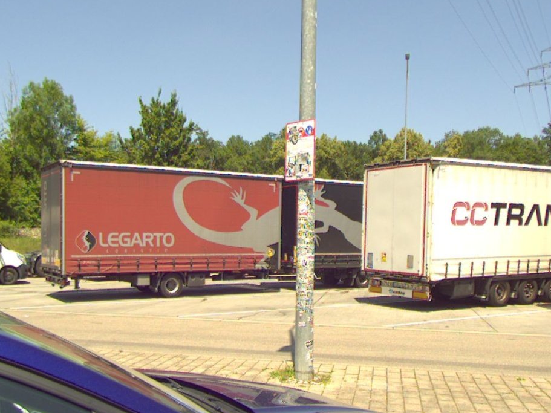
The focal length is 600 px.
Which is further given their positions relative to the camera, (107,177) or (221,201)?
(221,201)

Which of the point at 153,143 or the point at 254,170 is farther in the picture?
the point at 153,143

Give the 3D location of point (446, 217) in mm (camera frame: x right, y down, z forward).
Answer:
(4623, 332, 16739)

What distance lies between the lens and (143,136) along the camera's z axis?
142 ft

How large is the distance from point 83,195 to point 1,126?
31.8 m

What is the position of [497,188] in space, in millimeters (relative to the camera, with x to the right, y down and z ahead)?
(6353, -463, 17921)

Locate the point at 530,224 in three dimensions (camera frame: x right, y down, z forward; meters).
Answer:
(7.67, 0.56, 18.83)

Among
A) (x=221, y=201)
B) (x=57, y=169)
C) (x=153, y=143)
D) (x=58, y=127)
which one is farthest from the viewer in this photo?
(x=153, y=143)

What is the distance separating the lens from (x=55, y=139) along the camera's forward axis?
40.2 meters

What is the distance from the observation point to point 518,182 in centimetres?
1851

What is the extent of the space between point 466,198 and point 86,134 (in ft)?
103

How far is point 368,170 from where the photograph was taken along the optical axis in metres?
18.0

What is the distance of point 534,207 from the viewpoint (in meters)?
18.9

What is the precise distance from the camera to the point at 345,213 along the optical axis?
76.0ft

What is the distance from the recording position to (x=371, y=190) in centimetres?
1790

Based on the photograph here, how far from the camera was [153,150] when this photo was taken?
4349cm

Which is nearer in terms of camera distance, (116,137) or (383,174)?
(383,174)

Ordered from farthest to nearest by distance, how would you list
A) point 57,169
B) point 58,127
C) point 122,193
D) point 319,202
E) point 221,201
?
point 58,127 > point 319,202 > point 221,201 > point 122,193 > point 57,169

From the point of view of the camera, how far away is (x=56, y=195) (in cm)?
1698

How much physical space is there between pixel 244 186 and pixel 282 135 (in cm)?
1380

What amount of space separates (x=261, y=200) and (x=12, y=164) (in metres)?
30.6

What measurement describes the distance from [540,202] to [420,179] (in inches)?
210

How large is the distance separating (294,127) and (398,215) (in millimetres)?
10891
